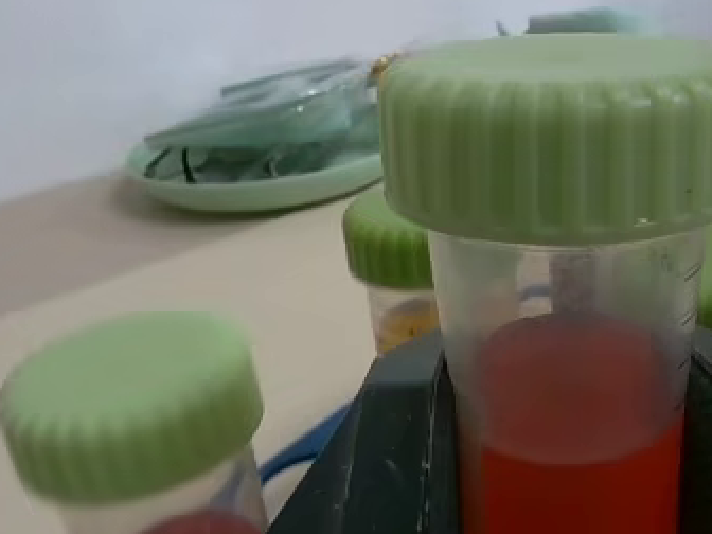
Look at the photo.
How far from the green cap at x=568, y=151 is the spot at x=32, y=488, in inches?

Around 3.7in, point to point.

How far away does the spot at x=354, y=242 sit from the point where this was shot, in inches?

The camera is 6.5in from the spot at x=354, y=242.

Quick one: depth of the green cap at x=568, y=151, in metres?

Approximately 0.058m.

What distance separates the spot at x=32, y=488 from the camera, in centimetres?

It's about 12.2cm away.

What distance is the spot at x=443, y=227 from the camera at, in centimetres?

Looks like 6.6cm.

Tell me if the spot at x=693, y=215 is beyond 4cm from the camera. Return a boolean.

True

